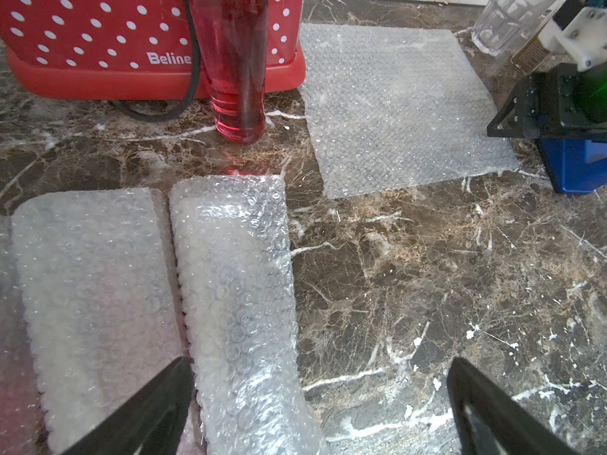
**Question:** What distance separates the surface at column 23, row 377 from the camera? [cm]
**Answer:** 17.9

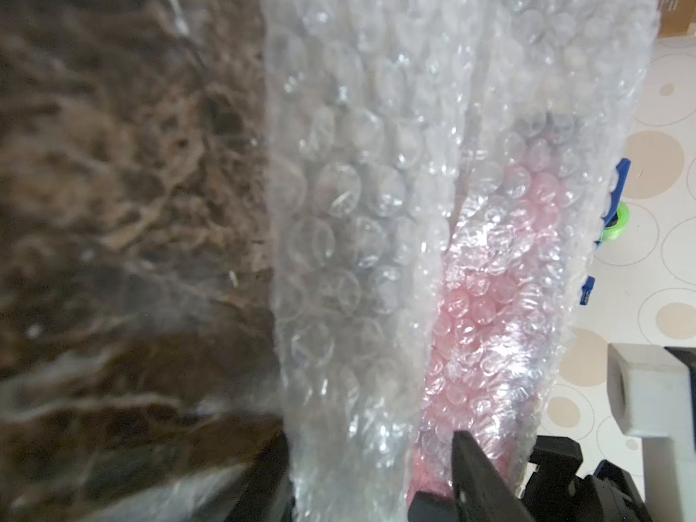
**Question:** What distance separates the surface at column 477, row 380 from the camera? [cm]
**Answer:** 13.5

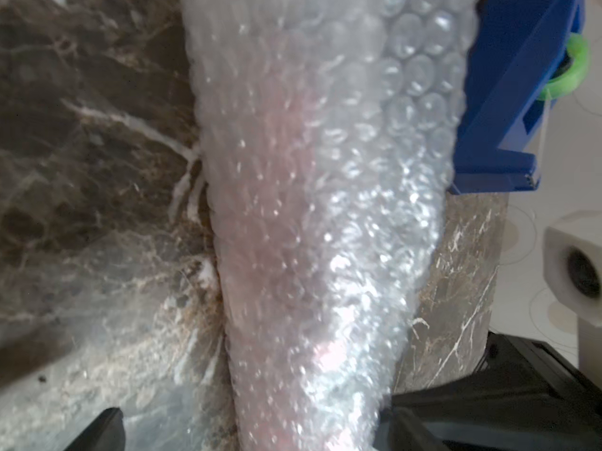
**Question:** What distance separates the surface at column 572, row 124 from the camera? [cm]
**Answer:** 52.1

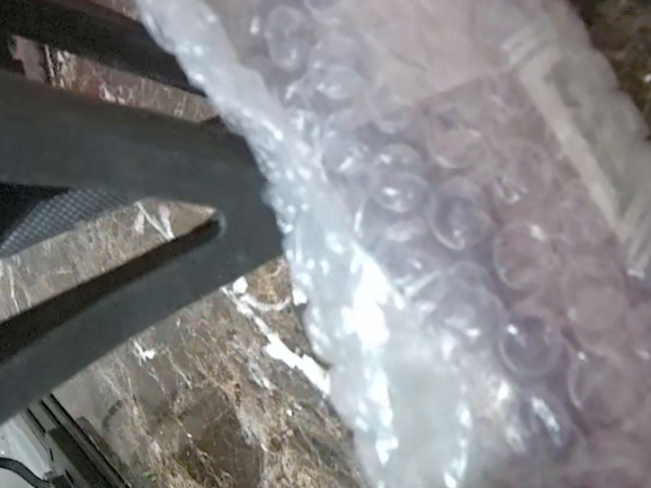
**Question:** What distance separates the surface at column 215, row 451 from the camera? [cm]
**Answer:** 31.0

